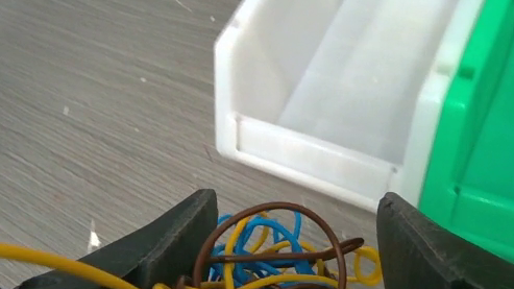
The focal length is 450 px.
Input: For someone facing the lens head-on, which arm, right or left, would have to reach across their body to touch the green bin located at (492, 215)?
Output: Right
Input: Which way does the green bin located at (492, 215) travel if it's shoved inward, toward the photo's middle, left or right?
Output: Left
